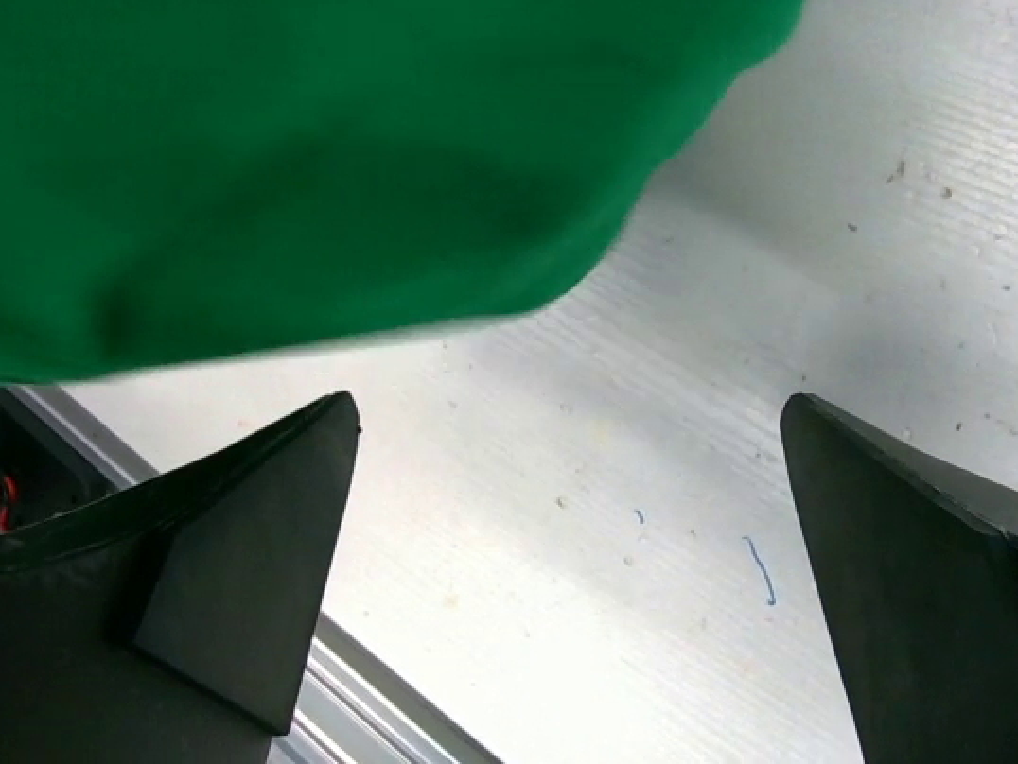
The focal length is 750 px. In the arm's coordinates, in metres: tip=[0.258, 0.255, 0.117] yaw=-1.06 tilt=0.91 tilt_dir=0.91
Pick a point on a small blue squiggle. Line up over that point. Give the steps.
Small blue squiggle: at (763, 570)
Where the gripper would land: (716, 359)
Error right in the picture ≈ 0.016 m
Error up in the picture ≈ -0.070 m
Picture right, in the arm's axes = (cos(yaw), sin(yaw)) = (cos(-1.06), sin(-1.06)) = (0.489, -0.872)
Picture up, in the arm's axes = (-sin(yaw), cos(yaw)) = (0.872, 0.489)
Move = error right × picture right + error up × picture up = 0.016 × (0.489, -0.872) + (-0.070) × (0.872, 0.489) = (-0.053, -0.048) m
New position = tip + move = (0.258, 0.255) + (-0.053, -0.048) = (0.205, 0.207) m
Distance to move = √((-0.053)² + (-0.048)²) = 0.072 m
Already lined up (within 0.02 m)? 0.072 ≥ 0.02, so no
